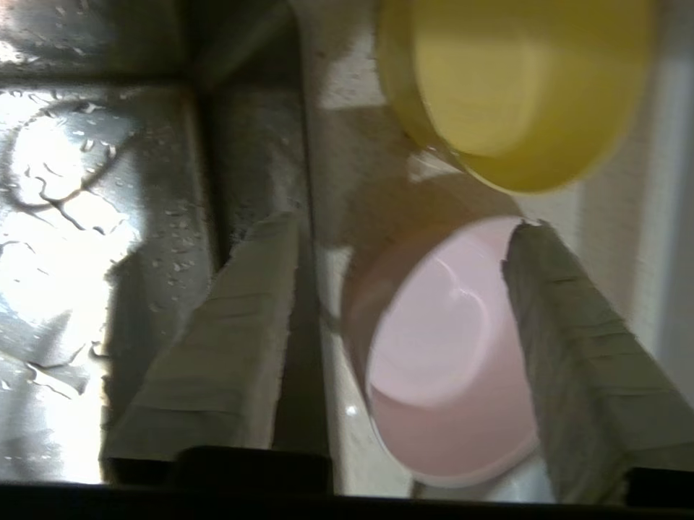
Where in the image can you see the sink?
(52,188)

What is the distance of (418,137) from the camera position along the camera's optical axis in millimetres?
201

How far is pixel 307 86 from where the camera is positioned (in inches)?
7.62

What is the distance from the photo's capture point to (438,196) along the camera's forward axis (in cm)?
22.8

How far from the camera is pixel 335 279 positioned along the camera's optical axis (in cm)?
21.8

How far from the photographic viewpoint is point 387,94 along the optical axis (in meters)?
0.200

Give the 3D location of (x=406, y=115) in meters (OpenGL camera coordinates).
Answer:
(0.025, 0.060, -0.194)

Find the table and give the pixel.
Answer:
(346, 144)

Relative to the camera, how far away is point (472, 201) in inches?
9.35

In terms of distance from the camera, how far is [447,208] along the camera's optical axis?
231 millimetres

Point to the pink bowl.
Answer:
(447, 353)

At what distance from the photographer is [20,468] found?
37.7cm
